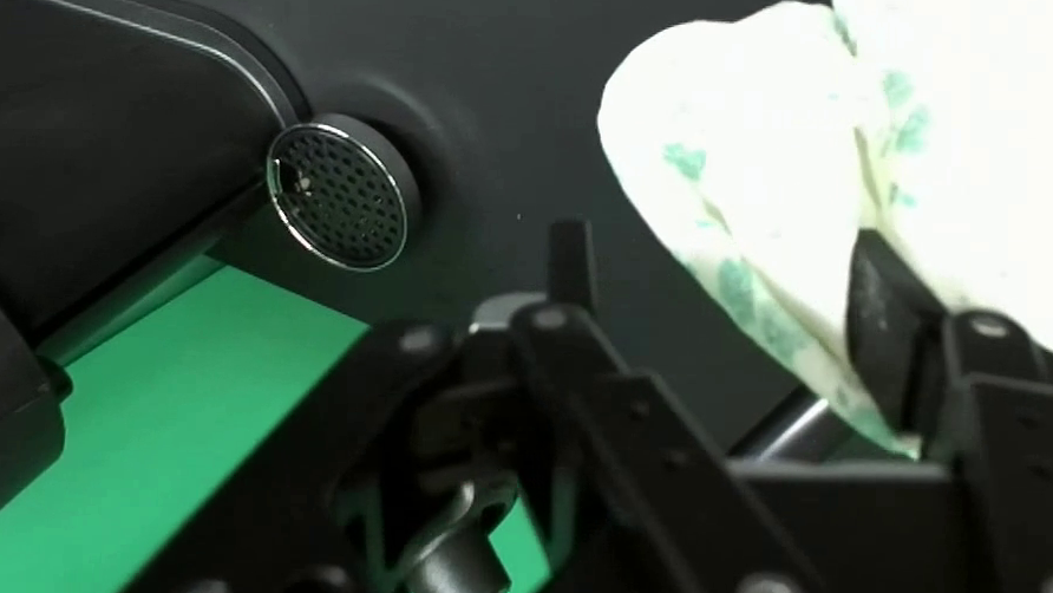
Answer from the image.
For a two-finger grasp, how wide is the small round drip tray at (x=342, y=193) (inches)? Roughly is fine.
3
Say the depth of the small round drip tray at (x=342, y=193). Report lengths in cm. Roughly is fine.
46
